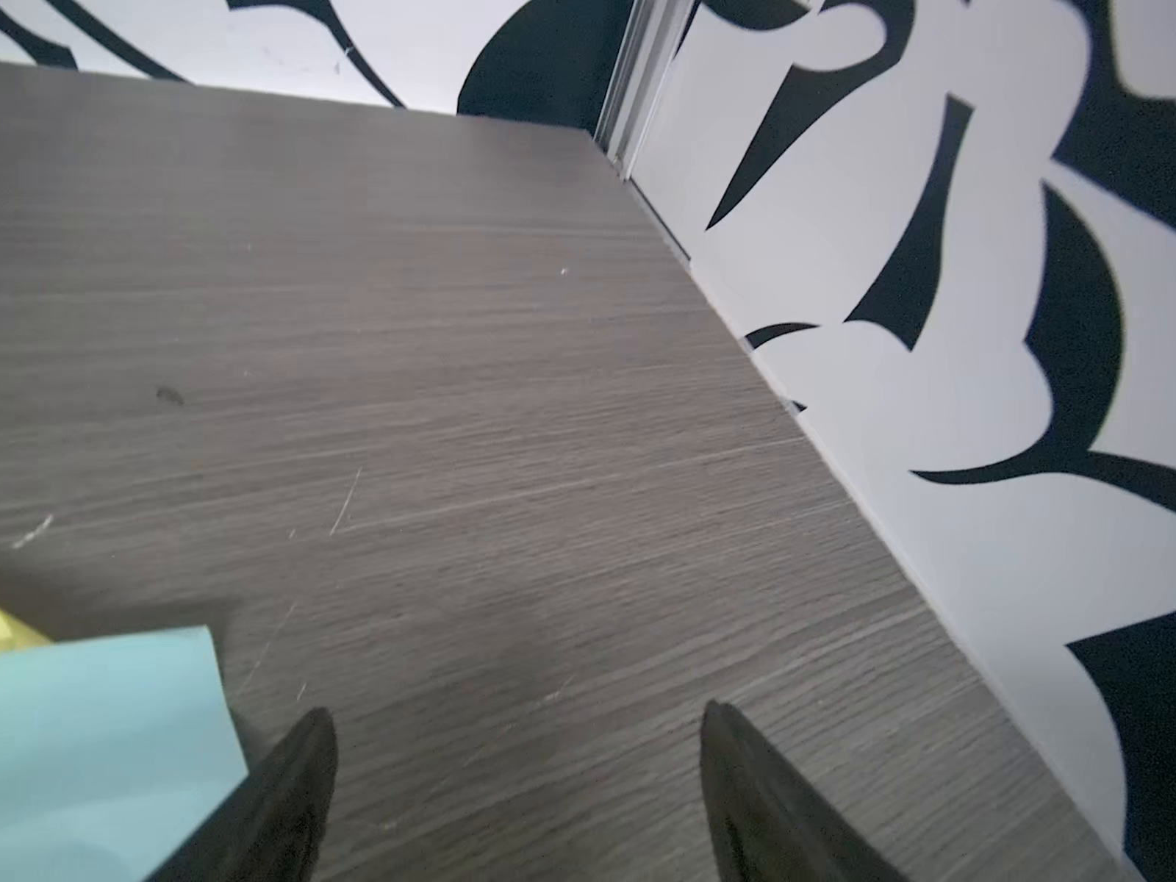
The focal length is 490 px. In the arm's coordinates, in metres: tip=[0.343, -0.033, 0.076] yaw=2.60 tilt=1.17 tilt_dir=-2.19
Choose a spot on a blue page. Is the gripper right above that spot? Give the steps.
Blue page: pixel (95, 747)
Where the gripper would land: (489, 787)
Error right in the image ≈ -0.107 m
Error up in the image ≈ 0.003 m
Image right, in the arm's axes = (cos(yaw), sin(yaw)) = (cos(2.60), sin(2.60)) = (-0.857, 0.516)
Image up, in the arm's axes = (-sin(yaw), cos(yaw)) = (-0.516, -0.857)
Move = error right × image right + error up × image up = -0.107 × (-0.857, 0.516) + 0.003 × (-0.516, -0.857) = (0.090, -0.058) m
Goal = tip + move = (0.343, -0.033) + (0.090, -0.058) = (0.433, -0.091) m
Distance to move = √(0.090² + (-0.058)²) = 0.107 m
Lined up (within 0.02 m)? 0.107 ≥ 0.02, so no
